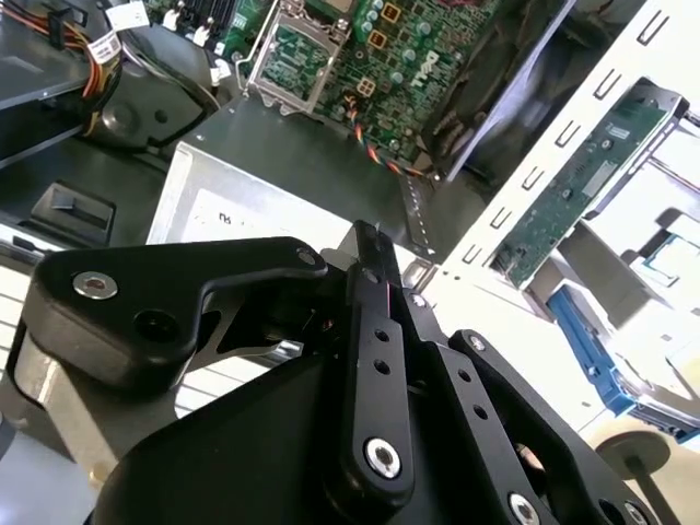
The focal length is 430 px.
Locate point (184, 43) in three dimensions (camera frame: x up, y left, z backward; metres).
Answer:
(0.157, 0.118, -0.307)

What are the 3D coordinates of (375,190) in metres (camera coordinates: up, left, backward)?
(0.044, -0.017, -0.272)

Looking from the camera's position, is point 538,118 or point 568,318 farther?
point 568,318

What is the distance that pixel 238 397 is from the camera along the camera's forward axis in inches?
2.79

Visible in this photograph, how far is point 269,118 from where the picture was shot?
28.2 centimetres

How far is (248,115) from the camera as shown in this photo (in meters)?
0.267

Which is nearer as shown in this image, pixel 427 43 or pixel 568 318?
pixel 427 43

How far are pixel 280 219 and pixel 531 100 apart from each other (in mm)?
127

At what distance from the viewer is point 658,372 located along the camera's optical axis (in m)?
0.338

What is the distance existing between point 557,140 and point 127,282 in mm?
172

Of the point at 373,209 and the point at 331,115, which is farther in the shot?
the point at 331,115

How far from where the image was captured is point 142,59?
303mm

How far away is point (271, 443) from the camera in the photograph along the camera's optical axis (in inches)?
2.54

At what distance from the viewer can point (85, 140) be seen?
1.101 feet

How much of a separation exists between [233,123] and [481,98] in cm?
13.5

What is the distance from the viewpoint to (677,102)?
261 millimetres

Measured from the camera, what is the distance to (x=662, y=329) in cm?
26.9

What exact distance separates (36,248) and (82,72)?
142mm

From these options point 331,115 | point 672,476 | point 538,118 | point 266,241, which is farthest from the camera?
point 672,476

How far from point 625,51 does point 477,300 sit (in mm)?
298

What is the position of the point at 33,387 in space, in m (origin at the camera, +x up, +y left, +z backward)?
(-0.021, 0.052, -0.071)

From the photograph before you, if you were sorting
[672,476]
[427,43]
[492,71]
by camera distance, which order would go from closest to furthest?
[492,71] → [427,43] → [672,476]

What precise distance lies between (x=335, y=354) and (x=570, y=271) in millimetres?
359
